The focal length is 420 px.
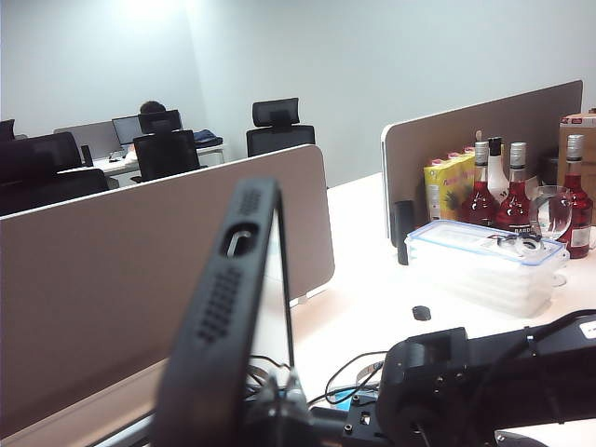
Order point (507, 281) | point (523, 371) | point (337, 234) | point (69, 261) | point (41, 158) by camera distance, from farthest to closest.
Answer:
point (41, 158)
point (337, 234)
point (507, 281)
point (69, 261)
point (523, 371)

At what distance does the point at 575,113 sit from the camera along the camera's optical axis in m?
1.691

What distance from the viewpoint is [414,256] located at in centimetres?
95.4

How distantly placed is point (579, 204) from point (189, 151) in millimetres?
3022

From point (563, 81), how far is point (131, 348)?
2.195 m

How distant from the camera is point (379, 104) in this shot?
9.791ft

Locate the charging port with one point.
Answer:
(237, 244)

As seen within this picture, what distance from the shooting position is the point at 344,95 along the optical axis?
325.2 centimetres

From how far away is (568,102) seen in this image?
5.365 feet

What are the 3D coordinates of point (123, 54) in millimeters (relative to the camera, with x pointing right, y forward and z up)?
(-1904, 4432, 1774)

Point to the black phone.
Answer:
(223,308)

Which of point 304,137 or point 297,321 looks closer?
point 297,321

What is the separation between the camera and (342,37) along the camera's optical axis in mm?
3067

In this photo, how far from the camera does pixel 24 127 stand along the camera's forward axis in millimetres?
4053

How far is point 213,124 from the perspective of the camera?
5009mm

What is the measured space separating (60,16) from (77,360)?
14.763 ft

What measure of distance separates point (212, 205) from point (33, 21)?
4372mm

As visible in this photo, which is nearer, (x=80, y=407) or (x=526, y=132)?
(x=80, y=407)

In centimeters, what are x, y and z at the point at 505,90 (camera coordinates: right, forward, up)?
(105.6, 225.5, 71.0)
